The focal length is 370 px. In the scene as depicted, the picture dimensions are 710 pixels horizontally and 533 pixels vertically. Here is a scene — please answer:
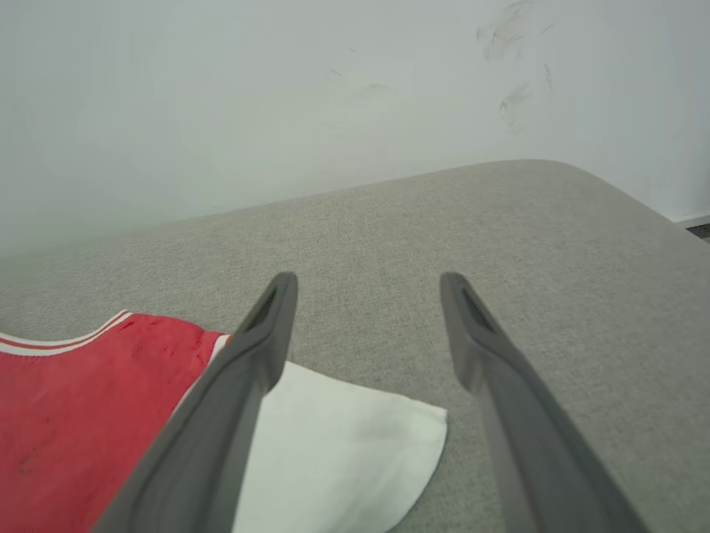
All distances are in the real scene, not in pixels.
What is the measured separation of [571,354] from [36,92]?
2.059 feet

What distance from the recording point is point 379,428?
0.169 metres

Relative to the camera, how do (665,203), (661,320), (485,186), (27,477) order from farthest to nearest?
(665,203)
(485,186)
(661,320)
(27,477)

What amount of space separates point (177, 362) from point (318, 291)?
0.313ft

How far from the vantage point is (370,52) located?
1.521 feet

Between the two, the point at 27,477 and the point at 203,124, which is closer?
the point at 27,477

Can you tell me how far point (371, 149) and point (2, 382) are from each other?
467 millimetres

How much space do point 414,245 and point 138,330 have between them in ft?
0.647

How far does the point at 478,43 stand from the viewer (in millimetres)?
471

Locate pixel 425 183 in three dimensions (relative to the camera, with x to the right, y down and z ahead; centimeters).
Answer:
(7.5, -8.7, 37.8)

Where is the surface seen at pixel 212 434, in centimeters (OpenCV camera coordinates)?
(-2.5, 2.9, 6.4)

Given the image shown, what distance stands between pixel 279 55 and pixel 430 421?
46.2cm

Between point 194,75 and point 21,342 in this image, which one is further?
point 194,75

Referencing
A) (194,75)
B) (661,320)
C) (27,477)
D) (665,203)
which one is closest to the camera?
(27,477)

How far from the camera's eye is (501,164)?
41.0 centimetres

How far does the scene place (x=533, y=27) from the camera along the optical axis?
0.467 meters

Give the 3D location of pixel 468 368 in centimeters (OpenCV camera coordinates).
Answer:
(2.6, 2.3, 8.3)

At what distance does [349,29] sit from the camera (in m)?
0.446

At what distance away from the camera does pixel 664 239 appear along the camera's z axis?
253 millimetres

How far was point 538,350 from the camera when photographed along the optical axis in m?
0.192

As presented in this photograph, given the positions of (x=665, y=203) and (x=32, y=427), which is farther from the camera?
(x=665, y=203)

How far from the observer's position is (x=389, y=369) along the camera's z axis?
0.637 feet

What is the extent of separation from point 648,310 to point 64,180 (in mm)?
667
